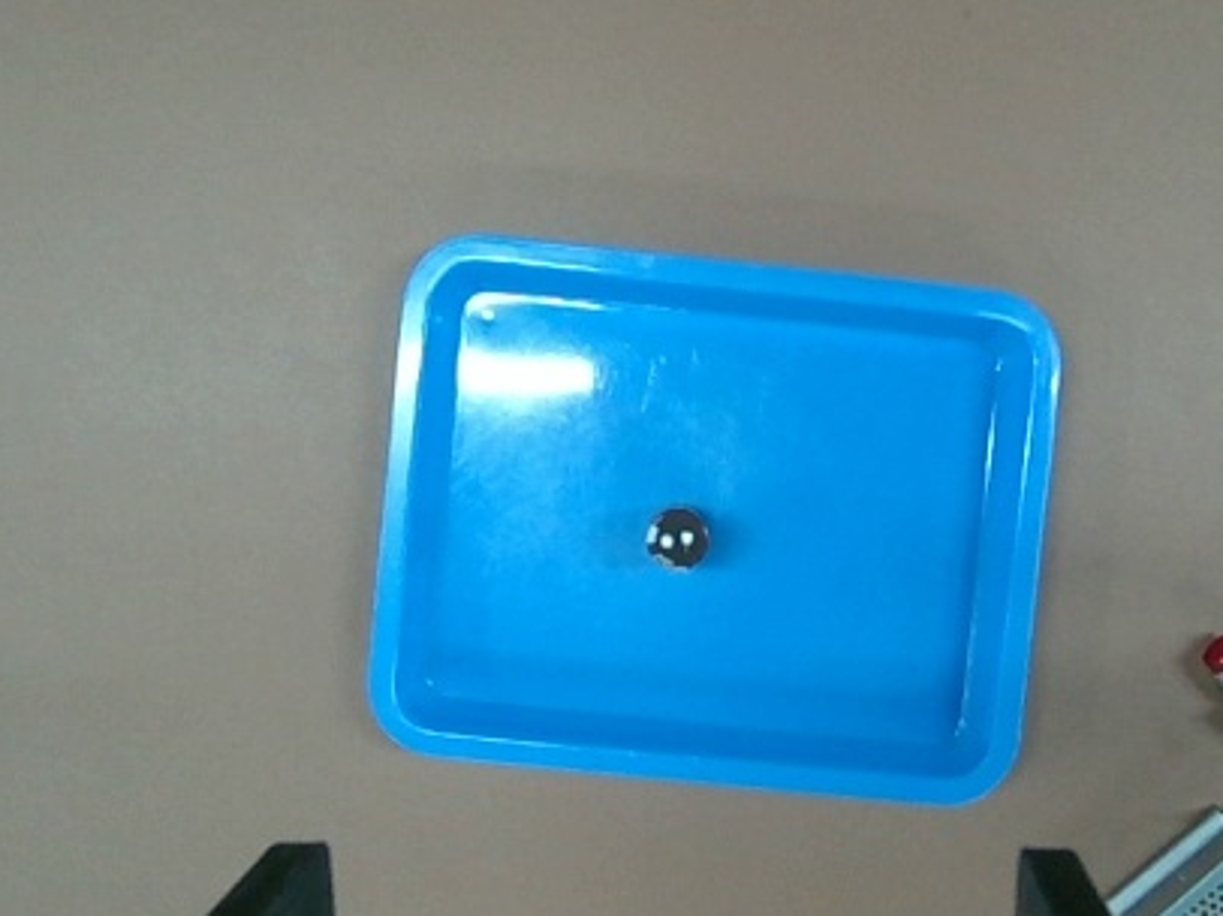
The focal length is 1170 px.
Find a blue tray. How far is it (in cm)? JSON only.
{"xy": [465, 673], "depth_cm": 61.9}
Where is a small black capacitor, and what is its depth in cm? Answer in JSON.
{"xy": [679, 540], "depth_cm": 56.9}
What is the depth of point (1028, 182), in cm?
62.4
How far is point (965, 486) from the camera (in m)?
0.625
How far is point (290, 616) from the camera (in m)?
0.616
